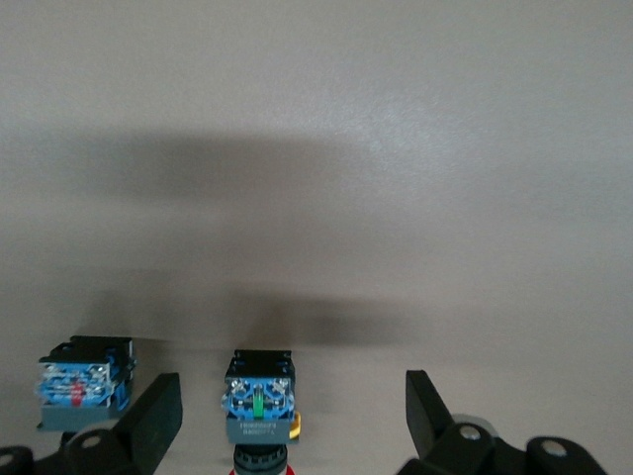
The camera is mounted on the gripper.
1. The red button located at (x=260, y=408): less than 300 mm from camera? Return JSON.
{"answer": true}
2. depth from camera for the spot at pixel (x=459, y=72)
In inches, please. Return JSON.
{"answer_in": 7.5}
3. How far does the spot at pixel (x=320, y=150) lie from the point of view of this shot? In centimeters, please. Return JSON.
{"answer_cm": 19.5}
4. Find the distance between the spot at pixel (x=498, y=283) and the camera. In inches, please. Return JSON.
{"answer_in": 8.4}
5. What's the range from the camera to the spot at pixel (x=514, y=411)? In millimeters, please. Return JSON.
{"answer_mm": 233}
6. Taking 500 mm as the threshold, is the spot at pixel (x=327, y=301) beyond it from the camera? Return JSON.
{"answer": false}
